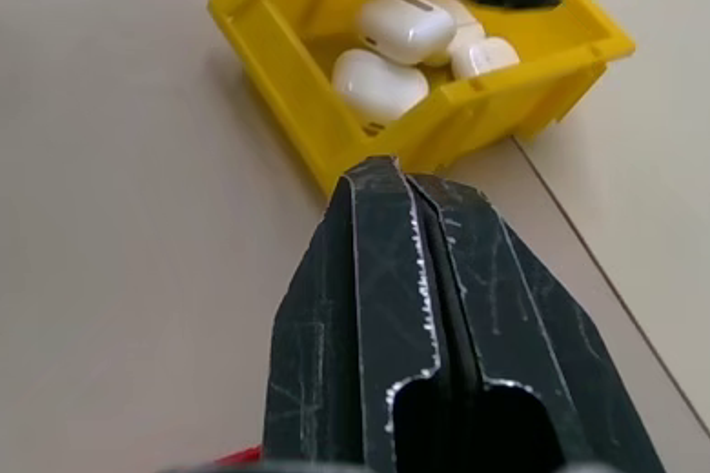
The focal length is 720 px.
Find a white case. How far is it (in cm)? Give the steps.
Location: (406, 24)
Endpoints: (366, 4), (444, 50)
Span in pixels = √((444 - 366)² + (50 - 4)²) = 91 px
Actual span ≈ 4.8 cm
Distance from the camera = focal length × actual span / span in pixels = 720 × 4.8 / 91 = 38.0 cm
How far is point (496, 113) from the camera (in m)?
0.342
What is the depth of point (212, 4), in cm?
33.3
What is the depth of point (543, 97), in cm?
36.5
